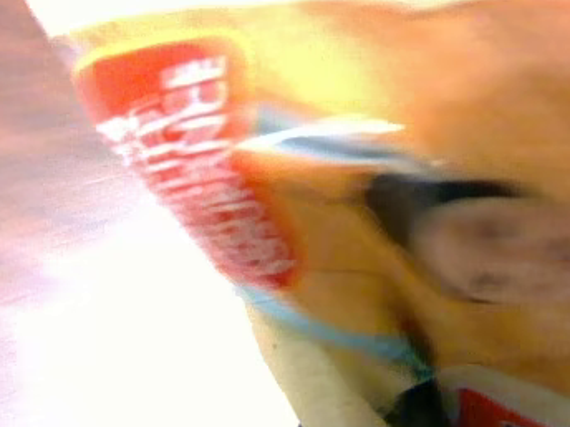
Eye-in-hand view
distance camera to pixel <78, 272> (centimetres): 11
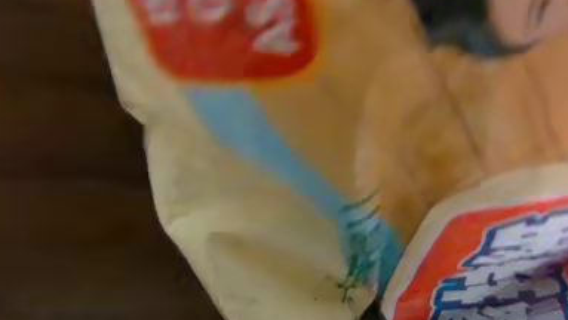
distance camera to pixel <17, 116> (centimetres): 7
